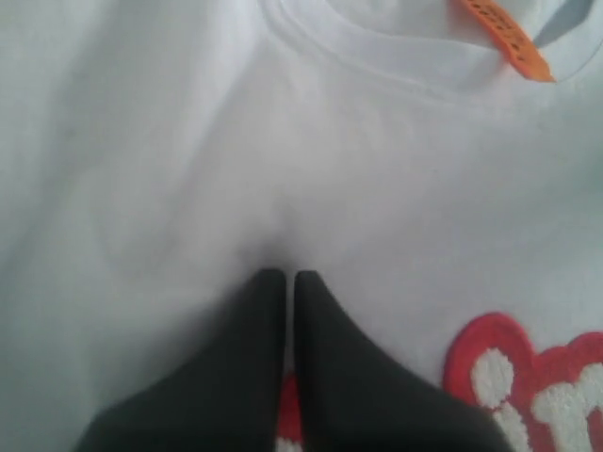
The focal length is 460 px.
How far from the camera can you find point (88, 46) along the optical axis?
0.115 m

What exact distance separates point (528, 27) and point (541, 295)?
0.095m

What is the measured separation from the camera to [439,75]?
14.9cm

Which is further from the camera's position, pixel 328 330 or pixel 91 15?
pixel 91 15

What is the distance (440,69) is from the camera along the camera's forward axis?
0.490 ft

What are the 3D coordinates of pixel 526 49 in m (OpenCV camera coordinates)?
(0.080, -0.055, 0.164)

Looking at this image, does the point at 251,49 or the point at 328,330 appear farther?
the point at 251,49

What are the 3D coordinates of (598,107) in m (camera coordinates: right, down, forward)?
(0.113, -0.037, 0.177)

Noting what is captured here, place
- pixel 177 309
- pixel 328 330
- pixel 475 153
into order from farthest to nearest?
pixel 475 153
pixel 177 309
pixel 328 330

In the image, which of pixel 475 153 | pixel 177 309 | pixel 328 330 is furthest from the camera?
pixel 475 153

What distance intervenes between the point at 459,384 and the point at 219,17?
0.401 feet

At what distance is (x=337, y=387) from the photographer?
6.4 cm

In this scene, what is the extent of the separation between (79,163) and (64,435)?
0.059 metres

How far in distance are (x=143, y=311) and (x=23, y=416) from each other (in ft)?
0.100

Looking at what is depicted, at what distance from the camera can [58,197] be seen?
106mm

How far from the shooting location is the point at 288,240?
0.125 meters

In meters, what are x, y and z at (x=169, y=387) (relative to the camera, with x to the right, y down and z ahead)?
(-0.018, 0.025, 0.064)

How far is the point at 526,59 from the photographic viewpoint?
0.537 ft

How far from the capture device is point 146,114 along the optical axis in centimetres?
11.6

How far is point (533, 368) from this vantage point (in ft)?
0.471

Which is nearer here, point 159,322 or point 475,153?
point 159,322

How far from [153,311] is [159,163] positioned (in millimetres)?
36

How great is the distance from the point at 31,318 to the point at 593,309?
163mm
